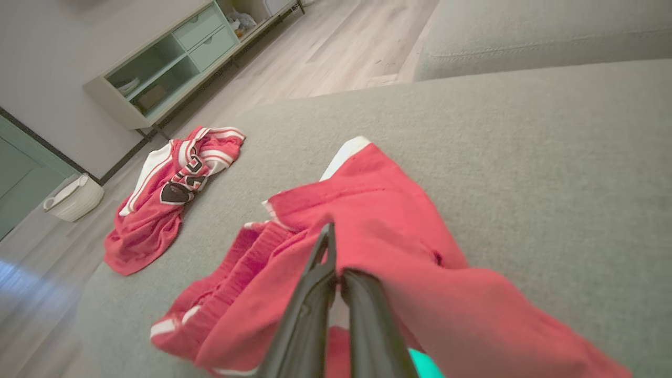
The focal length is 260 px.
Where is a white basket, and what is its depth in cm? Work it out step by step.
Position in the image: (77, 198)
Edges: (65, 187), (83, 215)
Apparent size = √((83 - 65)² + (215 - 187)²) = 33 px
True size ≈ 20.5 cm
Distance = focal length × true size / apparent size = 260 × 20.5 / 33 = 161.5 cm
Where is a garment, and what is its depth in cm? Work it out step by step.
Position in the image: (178, 168)
Edges: (108, 264), (214, 128)
Apparent size = √((214 - 108)² + (264 - 128)²) = 172 px
True size ≈ 24.7 cm
Distance = focal length × true size / apparent size = 260 × 24.7 / 172 = 37.3 cm
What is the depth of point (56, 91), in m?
1.487
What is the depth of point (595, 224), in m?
0.147
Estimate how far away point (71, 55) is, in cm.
150.3
